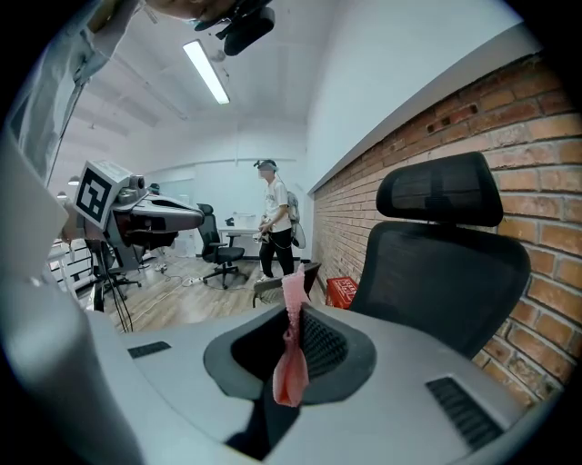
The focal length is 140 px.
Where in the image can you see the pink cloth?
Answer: column 293, row 350
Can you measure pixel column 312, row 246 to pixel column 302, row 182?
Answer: Best guess: 4.5 ft.
